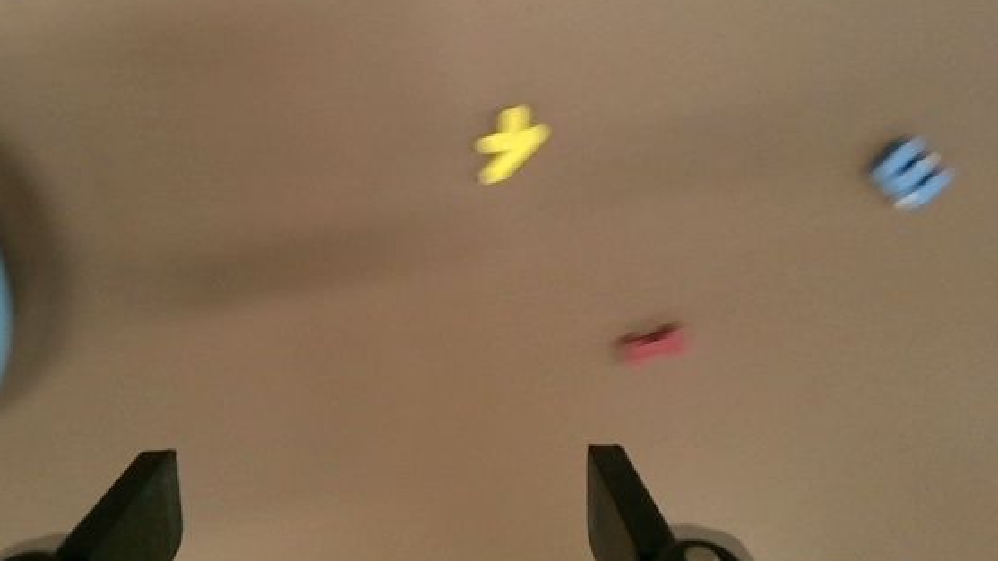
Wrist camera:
If I crop the image to keep only what lies right of the gripper, will the red letter @ (651, 343) still be in the crop?
Yes
Taking the yellow letter @ (513, 144) as zero, is the gripper's sideways error toward the camera's left or right?
Left
Holding the yellow letter @ (513, 144) still, which way must the gripper be shifted, left or right as the camera sees it, to end up at the yellow letter @ (513, 144)?
Right
